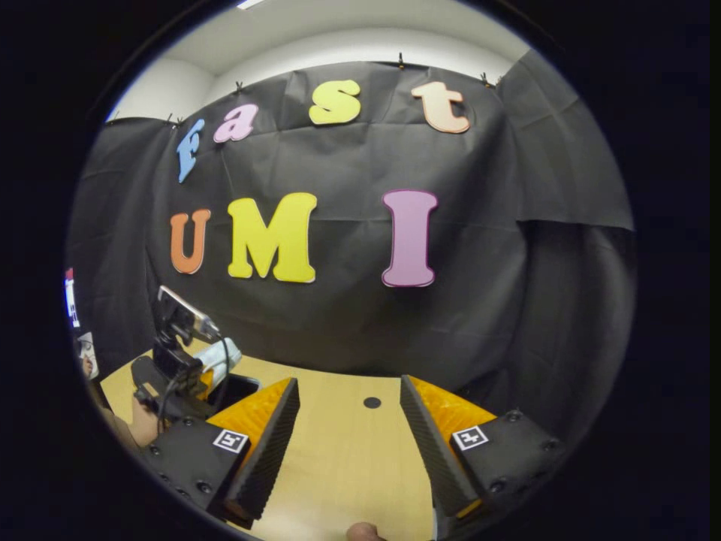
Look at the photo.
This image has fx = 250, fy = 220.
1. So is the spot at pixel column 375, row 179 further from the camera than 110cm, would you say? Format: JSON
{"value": false}
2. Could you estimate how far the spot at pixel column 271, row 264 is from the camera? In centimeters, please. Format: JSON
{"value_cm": 80.1}
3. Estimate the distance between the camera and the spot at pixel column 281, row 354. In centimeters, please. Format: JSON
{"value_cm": 85.4}
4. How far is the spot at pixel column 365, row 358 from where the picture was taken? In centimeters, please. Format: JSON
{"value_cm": 80.7}
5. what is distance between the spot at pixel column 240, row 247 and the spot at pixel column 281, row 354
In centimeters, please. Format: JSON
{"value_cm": 47.9}
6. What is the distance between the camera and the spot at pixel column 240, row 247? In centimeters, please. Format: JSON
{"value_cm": 81.4}
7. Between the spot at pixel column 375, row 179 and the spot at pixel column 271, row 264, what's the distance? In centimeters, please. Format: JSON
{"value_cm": 46.4}
